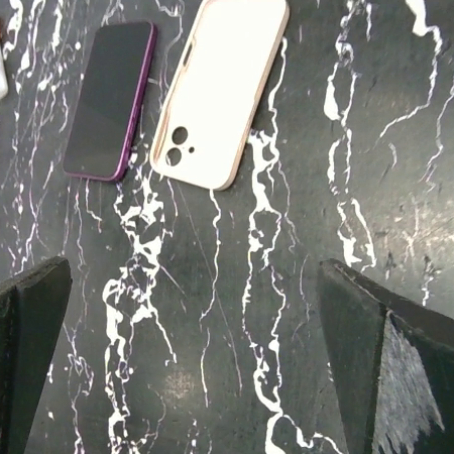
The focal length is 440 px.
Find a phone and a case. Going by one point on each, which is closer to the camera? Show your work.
Phone: pixel (110, 101), depth ~ 38.8 cm
Case: pixel (221, 87), depth ~ 33.5 cm
Comparison: 33.5 < 38.8
Closer to the camera: case
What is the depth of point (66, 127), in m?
0.422
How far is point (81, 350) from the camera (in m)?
0.369
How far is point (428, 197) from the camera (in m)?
0.256
